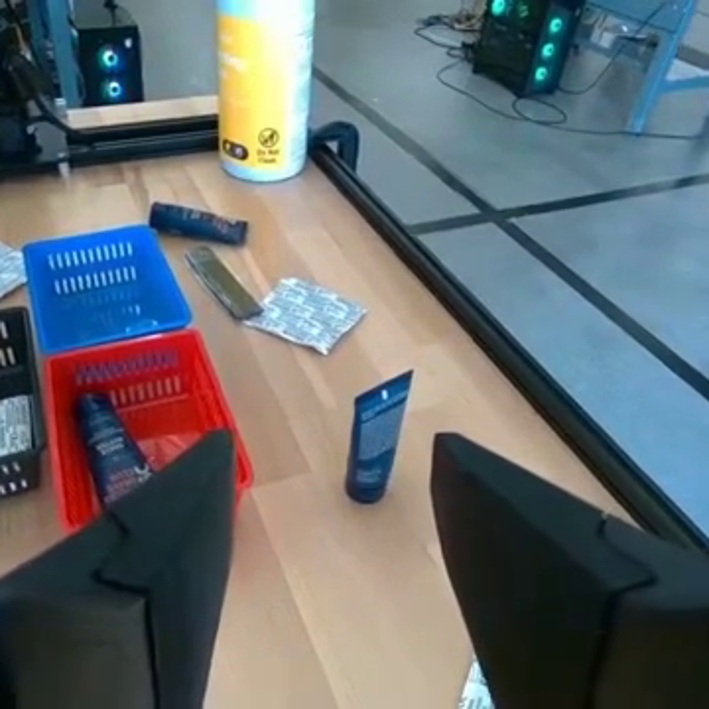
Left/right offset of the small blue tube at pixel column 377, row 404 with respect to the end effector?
Right 0.046 metres.
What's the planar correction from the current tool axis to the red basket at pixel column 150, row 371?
Left 0.110 metres and down 0.129 metres.
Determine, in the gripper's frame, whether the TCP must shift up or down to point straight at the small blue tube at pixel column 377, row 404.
Down.
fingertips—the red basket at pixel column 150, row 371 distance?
0.390 metres.
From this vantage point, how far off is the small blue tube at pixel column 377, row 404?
0.383 metres.
